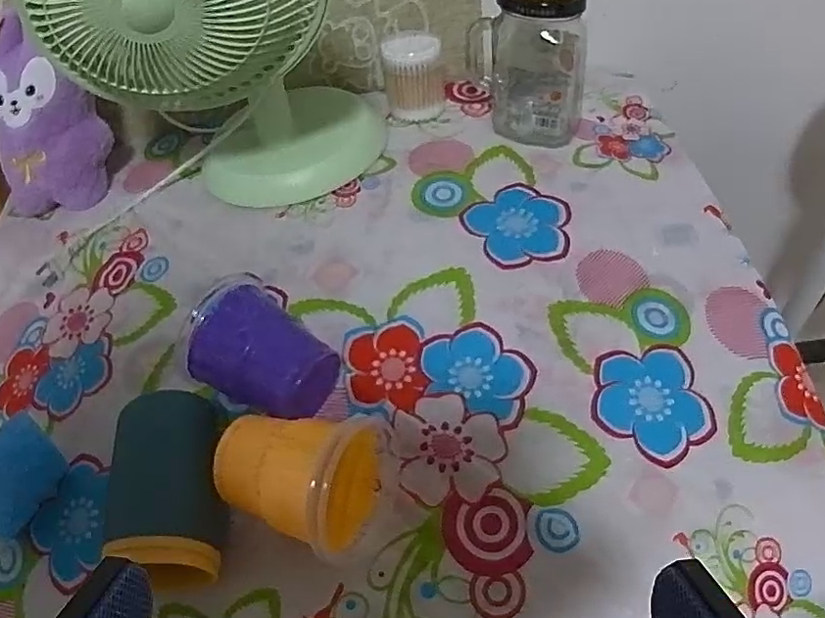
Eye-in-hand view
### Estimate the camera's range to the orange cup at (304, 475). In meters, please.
About 0.277m.

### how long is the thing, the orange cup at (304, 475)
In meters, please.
About 0.090m.

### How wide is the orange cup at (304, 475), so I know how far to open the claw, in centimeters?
About 5.9cm.

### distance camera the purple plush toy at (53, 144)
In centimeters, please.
About 47.0cm.

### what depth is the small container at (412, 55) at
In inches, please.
About 18.7in.

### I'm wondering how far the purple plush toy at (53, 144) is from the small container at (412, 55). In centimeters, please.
About 34.6cm.

